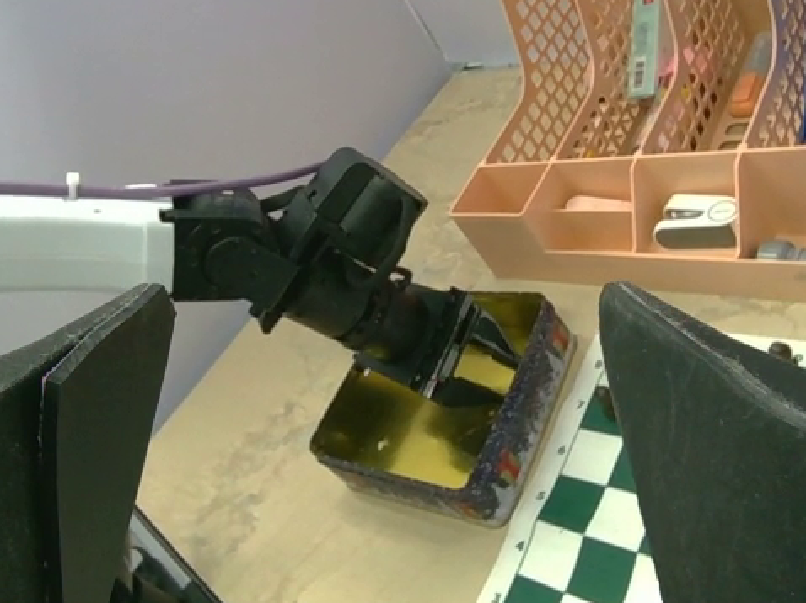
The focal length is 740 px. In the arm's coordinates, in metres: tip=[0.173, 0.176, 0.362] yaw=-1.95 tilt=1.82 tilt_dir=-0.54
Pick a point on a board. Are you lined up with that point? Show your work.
Board: pixel (574, 568)
Where the gripper would land, going straight down: below the image
Gap right in the image ~ -0.087 m
Gap up in the image ~ 0.139 m
Image right, in the arm's axes = (cos(yaw), sin(yaw)) = (cos(-1.95), sin(-1.95)) = (-0.370, -0.929)
Image up, in the arm's axes = (-sin(yaw), cos(yaw)) = (0.929, -0.370)
Move = gap right * image right + gap up * image up = -0.087 * (-0.370, -0.929) + 0.139 * (0.929, -0.370) = (0.161, 0.029) m
Target = tip + move = (0.173, 0.176) + (0.161, 0.029) = (0.334, 0.205) m
Length of the move = sqrt(0.161**2 + 0.029**2) = 0.164 m
Lined up (within 0.02 m)? 0.164 >= 0.02, so no
